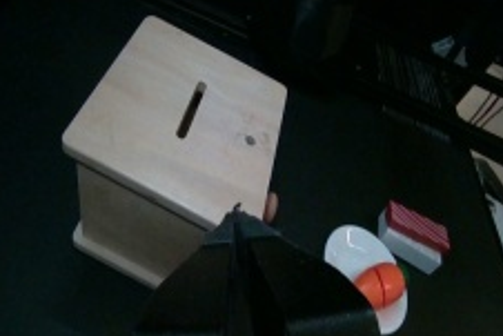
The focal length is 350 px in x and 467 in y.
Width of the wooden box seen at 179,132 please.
Approx. 14.3 centimeters.

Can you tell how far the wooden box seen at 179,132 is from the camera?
Approx. 27.8 centimeters.

